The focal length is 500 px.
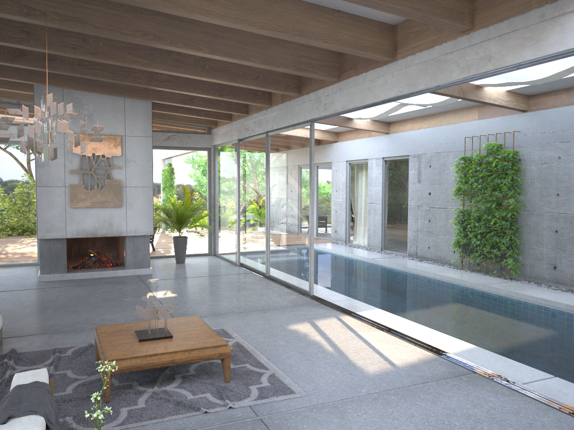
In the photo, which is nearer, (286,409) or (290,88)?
(286,409)

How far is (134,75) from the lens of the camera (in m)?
7.75

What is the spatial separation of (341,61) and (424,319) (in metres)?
3.61

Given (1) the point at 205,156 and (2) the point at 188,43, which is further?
(1) the point at 205,156

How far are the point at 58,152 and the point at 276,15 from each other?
19.0 feet

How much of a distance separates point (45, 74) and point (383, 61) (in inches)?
228

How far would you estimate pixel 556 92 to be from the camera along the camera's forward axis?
855 centimetres

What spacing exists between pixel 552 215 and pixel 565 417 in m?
5.63

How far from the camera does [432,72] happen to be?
4.99 m

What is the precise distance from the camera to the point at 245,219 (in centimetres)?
1060

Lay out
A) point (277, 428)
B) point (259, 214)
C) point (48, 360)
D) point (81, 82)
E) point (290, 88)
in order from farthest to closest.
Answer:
1. point (259, 214)
2. point (81, 82)
3. point (290, 88)
4. point (48, 360)
5. point (277, 428)

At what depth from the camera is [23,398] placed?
2.78 m

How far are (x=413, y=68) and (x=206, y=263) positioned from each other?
7.19 metres

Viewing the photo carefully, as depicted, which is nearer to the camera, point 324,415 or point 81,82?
point 324,415

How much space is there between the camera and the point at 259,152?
9766 millimetres

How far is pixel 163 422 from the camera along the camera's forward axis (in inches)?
143

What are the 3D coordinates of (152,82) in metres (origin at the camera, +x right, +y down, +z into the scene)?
(-2.13, -2.11, 7.87)

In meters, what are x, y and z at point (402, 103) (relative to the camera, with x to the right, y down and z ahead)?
(2.42, -2.33, 10.39)

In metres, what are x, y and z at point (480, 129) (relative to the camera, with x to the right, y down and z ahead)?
(3.88, -1.71, 9.97)

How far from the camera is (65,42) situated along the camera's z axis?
6.27 m

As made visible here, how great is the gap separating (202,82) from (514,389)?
6.36 metres

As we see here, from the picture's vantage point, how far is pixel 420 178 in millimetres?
11683

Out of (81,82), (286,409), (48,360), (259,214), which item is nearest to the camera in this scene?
(286,409)
